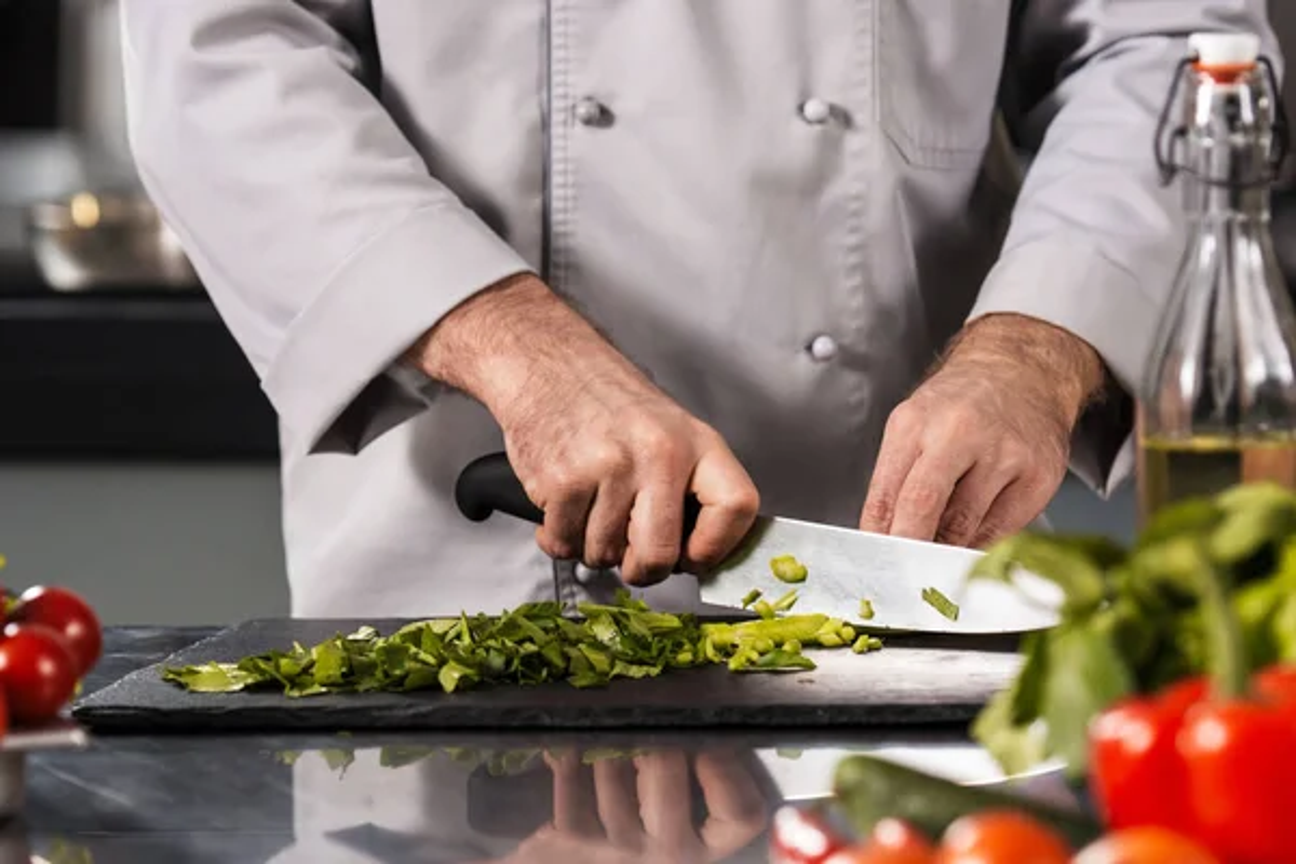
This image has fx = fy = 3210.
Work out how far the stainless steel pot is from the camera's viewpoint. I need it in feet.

10.7 ft from the camera.

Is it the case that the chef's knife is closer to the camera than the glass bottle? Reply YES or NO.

NO.

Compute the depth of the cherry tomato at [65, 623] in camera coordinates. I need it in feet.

The cherry tomato at [65, 623] sits about 4.7 ft away.

